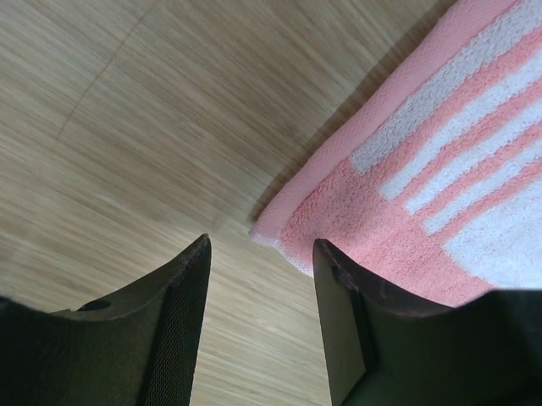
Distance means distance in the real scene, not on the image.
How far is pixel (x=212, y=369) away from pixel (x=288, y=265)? 0.113 m
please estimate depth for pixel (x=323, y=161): 0.135 m
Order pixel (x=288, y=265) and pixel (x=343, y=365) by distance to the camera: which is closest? Pixel (x=343, y=365)
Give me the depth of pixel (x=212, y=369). 0.229 m
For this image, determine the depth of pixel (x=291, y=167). 0.137 m
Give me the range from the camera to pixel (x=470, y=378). 0.043 m
